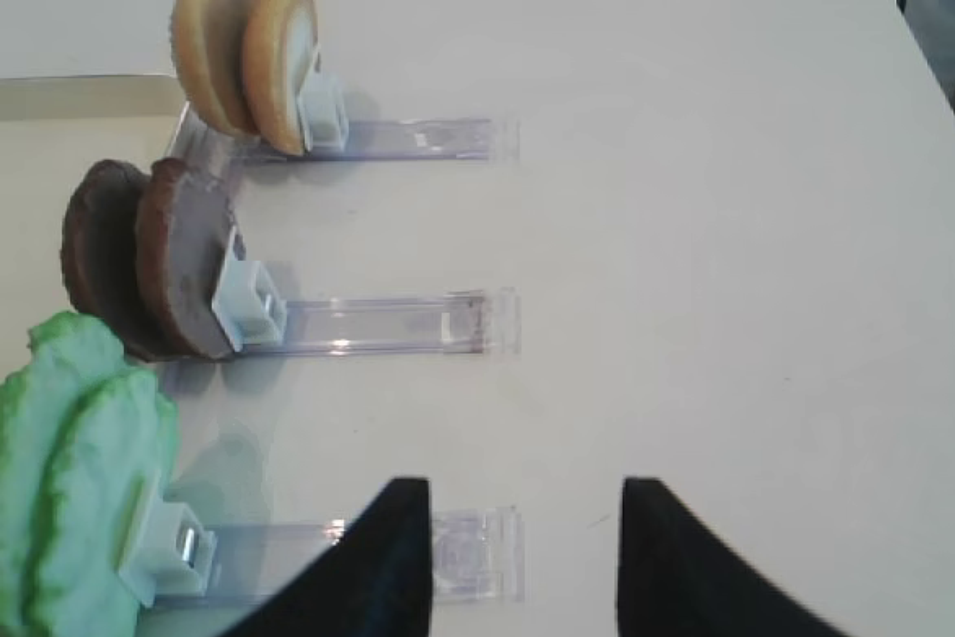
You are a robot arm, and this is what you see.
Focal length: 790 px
approach-axis distance from the gripper tips to the lettuce seen at column 82, row 489	0.122 m
lateral move to align with the lettuce seen at column 82, row 489	0.138 m left
